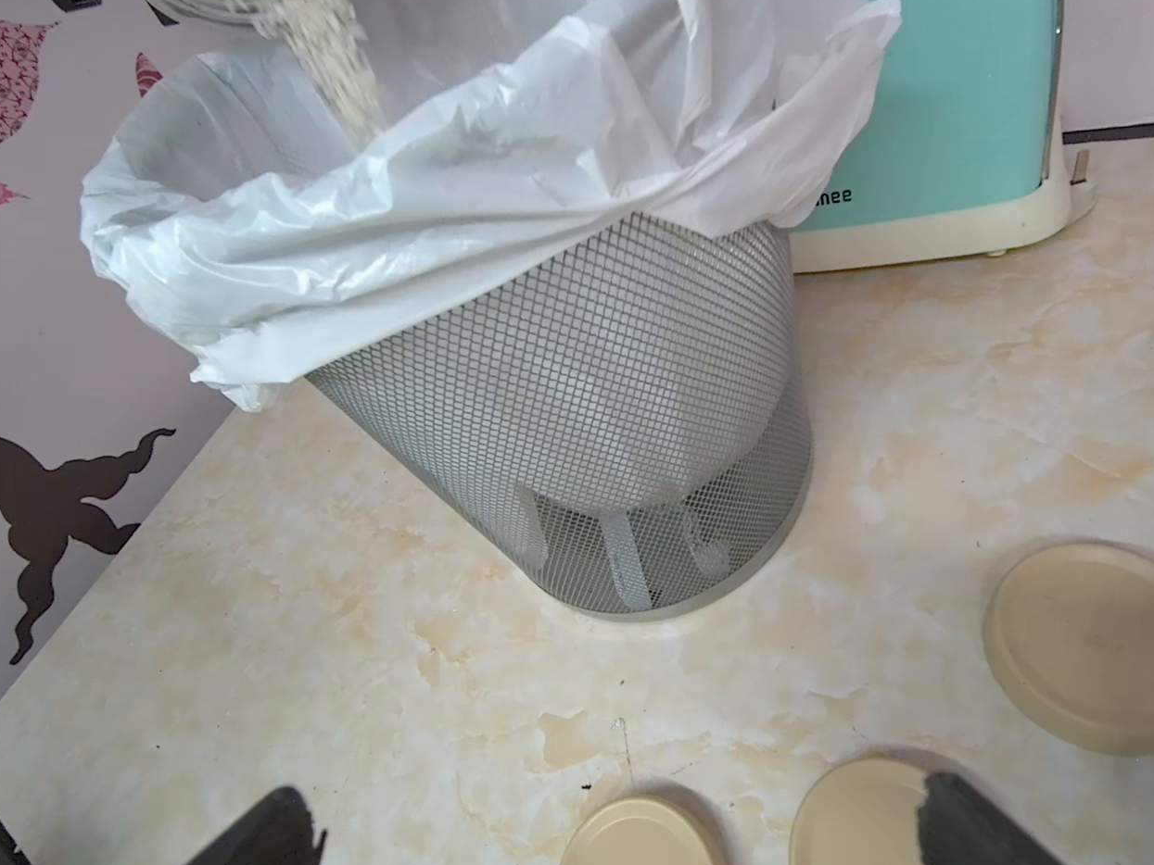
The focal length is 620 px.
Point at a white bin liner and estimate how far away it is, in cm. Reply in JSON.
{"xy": [684, 104], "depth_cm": 16.1}
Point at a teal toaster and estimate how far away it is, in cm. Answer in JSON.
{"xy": [950, 181], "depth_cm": 38.5}
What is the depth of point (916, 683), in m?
0.304
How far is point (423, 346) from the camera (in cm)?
20.0
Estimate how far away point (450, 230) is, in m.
0.156
